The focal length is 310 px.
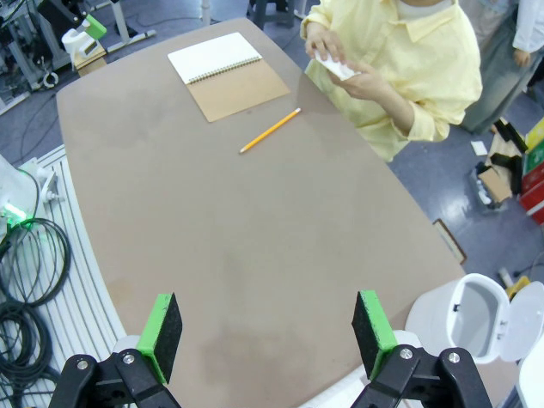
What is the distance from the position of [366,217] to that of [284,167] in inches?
7.29

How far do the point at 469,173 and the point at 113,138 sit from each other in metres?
2.066

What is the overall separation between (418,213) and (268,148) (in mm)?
334

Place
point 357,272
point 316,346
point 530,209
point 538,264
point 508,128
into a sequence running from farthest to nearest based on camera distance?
point 508,128, point 530,209, point 538,264, point 357,272, point 316,346

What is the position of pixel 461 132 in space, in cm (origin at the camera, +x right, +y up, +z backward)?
(139.5, 53.2, -196.7)

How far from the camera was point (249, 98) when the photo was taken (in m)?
0.679

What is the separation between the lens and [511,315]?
357 millimetres

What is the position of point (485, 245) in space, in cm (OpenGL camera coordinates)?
(131.6, -24.6, -159.7)

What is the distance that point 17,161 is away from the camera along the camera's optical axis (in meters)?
1.509

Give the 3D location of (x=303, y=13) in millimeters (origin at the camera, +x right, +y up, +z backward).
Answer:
(264, 1589, -2261)

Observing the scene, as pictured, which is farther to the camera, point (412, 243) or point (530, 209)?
point (530, 209)

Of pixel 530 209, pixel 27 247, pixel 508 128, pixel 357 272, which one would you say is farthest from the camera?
pixel 508 128

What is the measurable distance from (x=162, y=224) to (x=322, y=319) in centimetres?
32.2

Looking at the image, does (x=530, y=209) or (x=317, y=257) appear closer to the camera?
(x=317, y=257)

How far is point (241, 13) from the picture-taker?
2340mm

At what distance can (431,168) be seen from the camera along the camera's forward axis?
1.794m

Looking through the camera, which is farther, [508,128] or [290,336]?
[508,128]

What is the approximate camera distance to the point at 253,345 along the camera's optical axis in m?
0.460

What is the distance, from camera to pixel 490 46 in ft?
4.332

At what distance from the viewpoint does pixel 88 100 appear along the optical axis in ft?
2.157

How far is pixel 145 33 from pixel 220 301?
2443 mm

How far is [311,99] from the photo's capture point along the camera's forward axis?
0.695 meters

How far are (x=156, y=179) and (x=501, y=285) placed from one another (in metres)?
1.938
